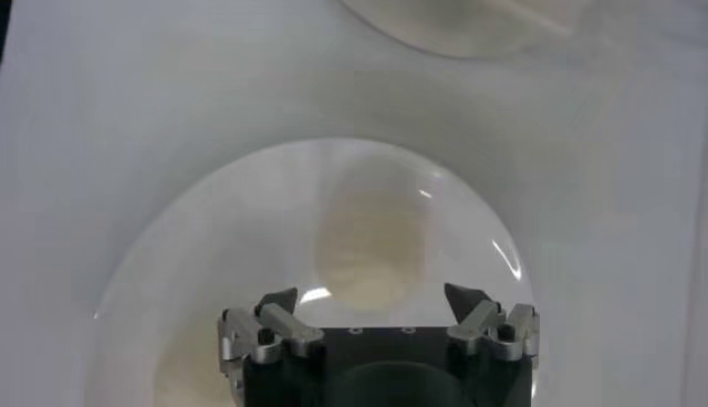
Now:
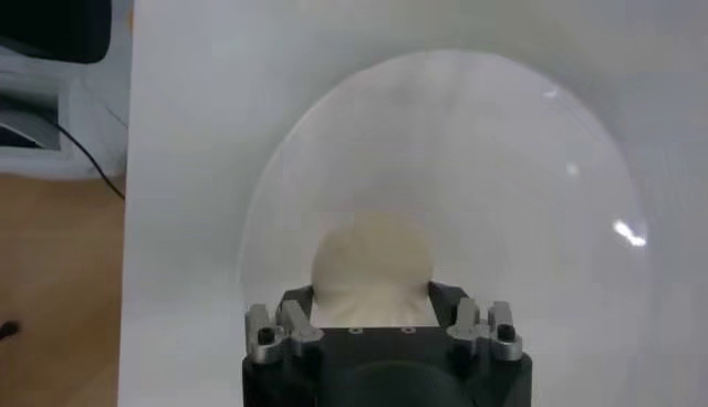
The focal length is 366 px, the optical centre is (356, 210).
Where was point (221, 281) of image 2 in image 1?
[78, 362]
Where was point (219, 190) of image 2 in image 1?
[87, 261]
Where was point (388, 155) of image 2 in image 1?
[280, 235]
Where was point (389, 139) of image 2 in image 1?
[282, 220]
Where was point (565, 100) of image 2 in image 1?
[467, 193]
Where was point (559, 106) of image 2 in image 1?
[460, 198]
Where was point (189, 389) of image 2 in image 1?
out of view
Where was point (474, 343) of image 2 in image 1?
on the gripper
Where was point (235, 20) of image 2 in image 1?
[124, 79]
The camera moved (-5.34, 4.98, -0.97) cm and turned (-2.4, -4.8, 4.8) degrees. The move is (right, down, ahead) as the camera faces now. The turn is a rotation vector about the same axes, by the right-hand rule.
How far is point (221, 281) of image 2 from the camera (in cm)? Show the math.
Match in image 1: (78, 362)
Lens distortion: small
Without the rotation = (78, 362) rotated by (2.4, 4.8, -4.8) degrees = (139, 356)
Parallax in x = 139 − 221 = -82 px
Pixels from centre = 139 − 356 = -217 px
Depth = (focal length × move right − pixels from centre × move ahead) ÷ parallax = (366 × (-5.34) − (-217) × (-0.97)) ÷ (-82) = (-1954.44 − 210.49) ÷ (-82) = -2164.93 ÷ (-82) = 26.4 cm
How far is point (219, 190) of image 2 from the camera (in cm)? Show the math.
Match in image 1: (87, 261)
Lens distortion: small
Without the rotation = (87, 261) rotated by (2.4, 4.8, -4.8) degrees = (137, 263)
Parallax in x = 137 − 219 = -82 px
Pixels from centre = 137 − 356 = -219 px
Depth = (focal length × move right − pixels from centre × move ahead) ÷ parallax = (366 × (-5.34) − (-219) × (-0.97)) ÷ (-82) = (-1954.44 − 212.43) ÷ (-82) = -2166.87 ÷ (-82) = 26.4 cm
